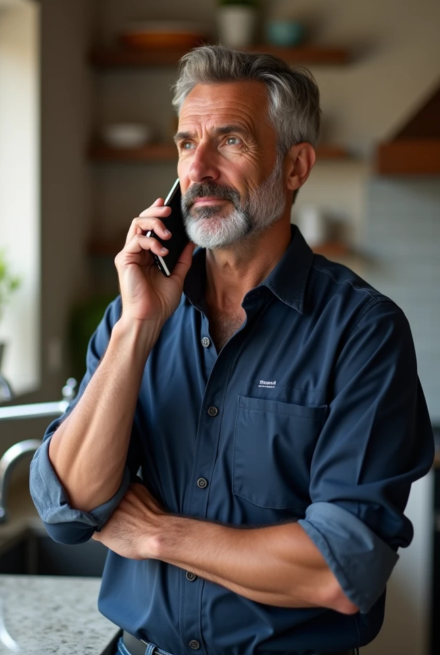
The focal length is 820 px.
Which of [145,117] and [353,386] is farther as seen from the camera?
[145,117]

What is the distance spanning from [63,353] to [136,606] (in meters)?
2.20

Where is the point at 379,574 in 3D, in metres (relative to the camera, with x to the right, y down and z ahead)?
(0.23, 0.35, 1.16)

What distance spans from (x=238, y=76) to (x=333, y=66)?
2582 mm

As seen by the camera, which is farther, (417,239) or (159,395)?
(417,239)

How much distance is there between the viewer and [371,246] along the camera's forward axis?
3.98 meters

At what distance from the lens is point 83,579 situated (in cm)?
184

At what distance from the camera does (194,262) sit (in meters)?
1.54

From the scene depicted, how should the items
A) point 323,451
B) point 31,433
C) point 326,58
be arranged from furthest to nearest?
point 326,58
point 31,433
point 323,451

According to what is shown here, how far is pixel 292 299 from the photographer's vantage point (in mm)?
1386

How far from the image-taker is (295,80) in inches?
58.6

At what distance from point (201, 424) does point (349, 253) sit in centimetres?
267

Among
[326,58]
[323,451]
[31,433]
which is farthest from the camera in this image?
[326,58]

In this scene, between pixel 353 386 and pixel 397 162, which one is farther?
pixel 397 162

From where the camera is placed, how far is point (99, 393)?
1.35 metres

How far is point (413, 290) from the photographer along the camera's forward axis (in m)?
3.99

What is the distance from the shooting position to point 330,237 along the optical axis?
3.93 metres

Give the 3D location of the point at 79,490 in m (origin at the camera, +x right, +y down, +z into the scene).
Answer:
(-0.23, 0.26, 1.33)

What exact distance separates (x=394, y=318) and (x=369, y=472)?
254mm

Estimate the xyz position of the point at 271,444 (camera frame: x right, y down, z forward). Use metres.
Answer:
(0.08, 0.18, 1.29)

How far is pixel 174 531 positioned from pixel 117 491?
0.14 metres

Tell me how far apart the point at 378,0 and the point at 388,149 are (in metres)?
0.84

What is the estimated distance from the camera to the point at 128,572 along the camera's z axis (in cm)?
141
